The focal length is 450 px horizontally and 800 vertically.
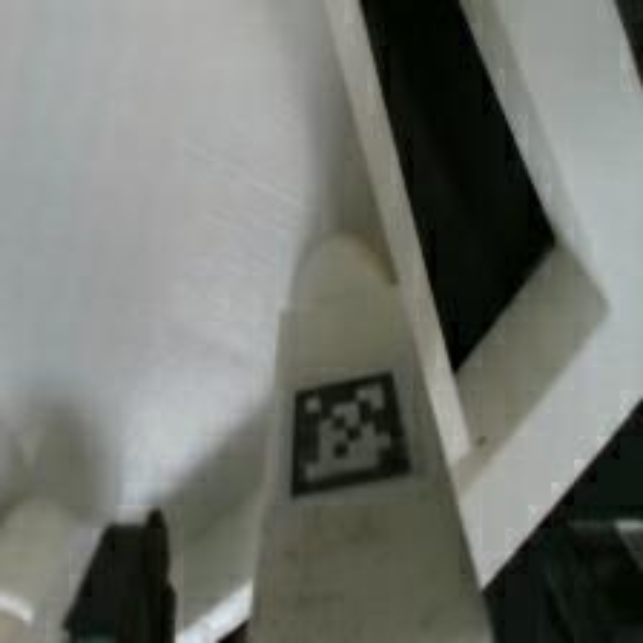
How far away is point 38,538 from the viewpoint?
0.13m

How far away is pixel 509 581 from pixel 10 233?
18.1cm

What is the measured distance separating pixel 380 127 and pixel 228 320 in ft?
0.19

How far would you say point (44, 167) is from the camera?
130 mm

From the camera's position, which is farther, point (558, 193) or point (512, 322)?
point (512, 322)

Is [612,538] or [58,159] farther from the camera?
[58,159]

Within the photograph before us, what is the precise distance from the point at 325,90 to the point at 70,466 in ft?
0.35

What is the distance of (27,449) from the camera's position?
0.15 meters

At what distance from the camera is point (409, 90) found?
0.13m

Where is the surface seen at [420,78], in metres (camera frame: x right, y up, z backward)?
(0.027, 0.038, -0.128)

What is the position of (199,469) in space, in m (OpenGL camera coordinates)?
(-0.043, -0.029, -0.154)

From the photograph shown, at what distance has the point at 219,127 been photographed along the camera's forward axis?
12.8cm

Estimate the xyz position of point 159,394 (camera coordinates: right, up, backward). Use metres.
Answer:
(-0.054, -0.014, -0.147)

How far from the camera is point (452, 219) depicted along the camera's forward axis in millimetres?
137

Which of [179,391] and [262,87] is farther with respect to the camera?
[179,391]

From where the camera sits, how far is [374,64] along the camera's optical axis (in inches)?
4.94

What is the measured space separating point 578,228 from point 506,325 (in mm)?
30

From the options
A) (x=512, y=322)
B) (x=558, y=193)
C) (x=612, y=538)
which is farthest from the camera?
(x=512, y=322)

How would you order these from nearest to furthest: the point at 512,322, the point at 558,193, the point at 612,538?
the point at 612,538
the point at 558,193
the point at 512,322

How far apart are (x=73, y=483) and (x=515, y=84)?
0.468ft

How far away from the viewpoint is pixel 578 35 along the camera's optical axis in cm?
10.0

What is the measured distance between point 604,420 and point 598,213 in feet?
0.12

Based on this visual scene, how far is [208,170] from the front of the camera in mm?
131
